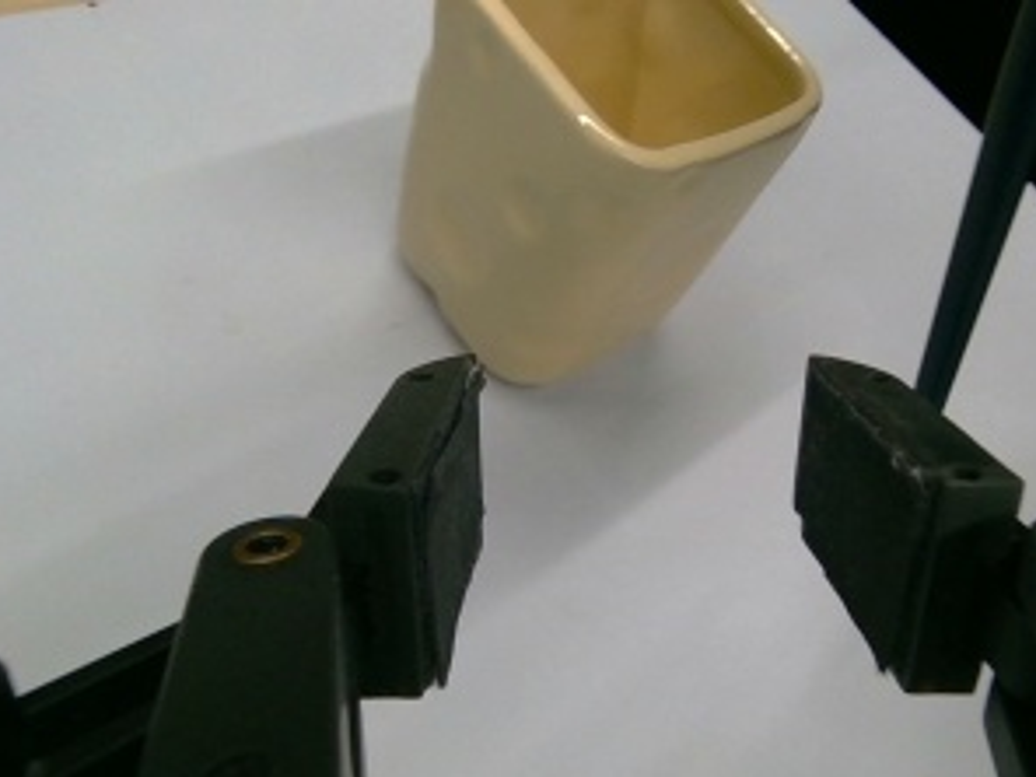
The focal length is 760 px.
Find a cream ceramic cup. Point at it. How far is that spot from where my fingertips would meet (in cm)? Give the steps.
Where the fingertips would meet: at (628, 387), depth ≈ 10.8 cm
Cream ceramic cup: at (554, 236), depth ≈ 19.3 cm
Forward = object depth - fingertip depth = 19.3 - 10.8 = 8.5 cm
Right of the fingertips ≈ -1.5 cm
Down from the fingertips ≈ -4.2 cm
Total distance = √(forward² + right² + down²) = √(8.5² + (-1.5)² + (-4.2)²) = 9.6 cm
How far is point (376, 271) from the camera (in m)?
0.264
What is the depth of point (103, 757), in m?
0.063
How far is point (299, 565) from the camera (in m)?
0.071
